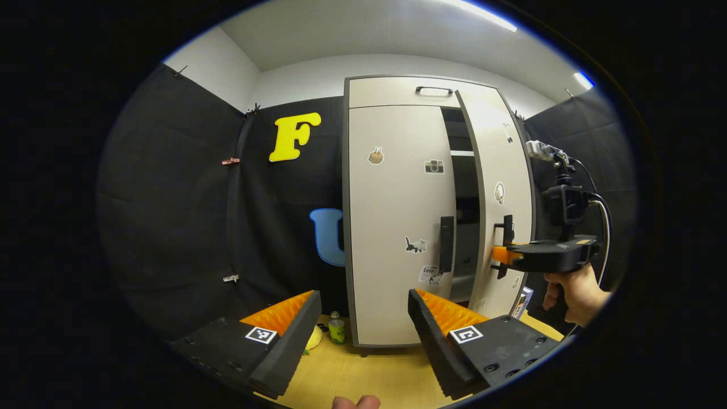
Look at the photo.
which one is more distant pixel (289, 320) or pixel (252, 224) Pixel (252, 224), by depth.
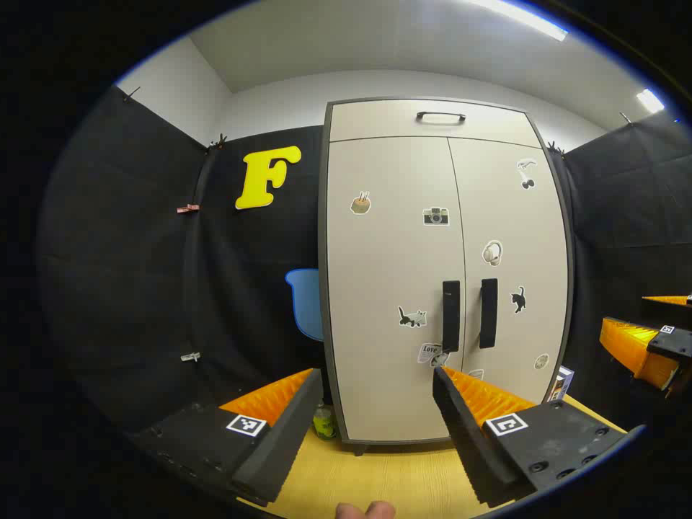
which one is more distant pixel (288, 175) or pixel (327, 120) Pixel (288, 175), by depth.
